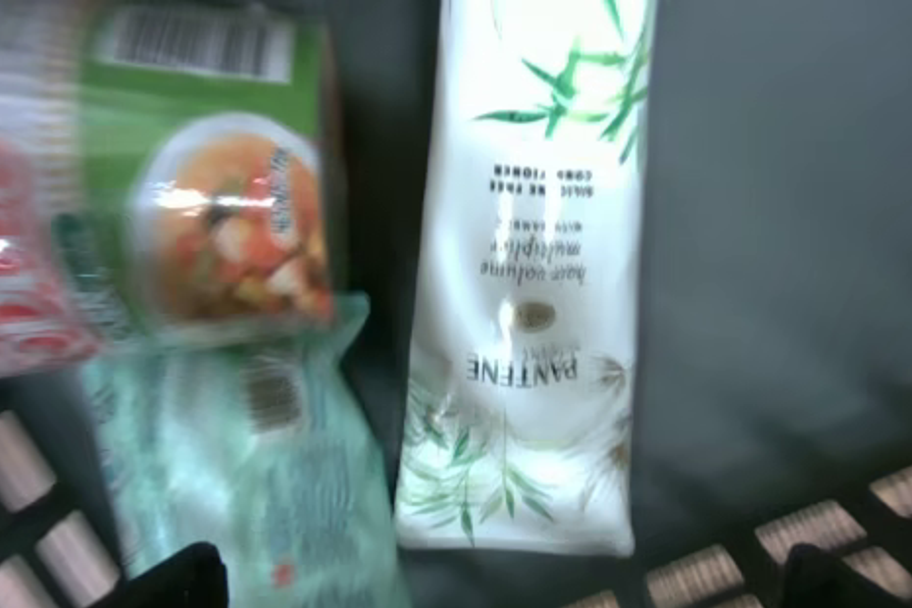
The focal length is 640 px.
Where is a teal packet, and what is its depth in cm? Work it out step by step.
Location: (244, 467)
Endpoints: (120, 534), (385, 490)
Size in the image = sqrt((385 - 120)^2 + (534 - 490)^2) = 269 px
Physical size: about 7.5 cm
Distance from the camera = focal length * physical size / size in the image = 640 * 7.5 / 269 = 17.8 cm
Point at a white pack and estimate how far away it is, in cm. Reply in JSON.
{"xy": [514, 473], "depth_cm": 18.8}
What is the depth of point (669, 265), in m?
0.193
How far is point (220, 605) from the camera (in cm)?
9.4
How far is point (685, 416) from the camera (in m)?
0.201
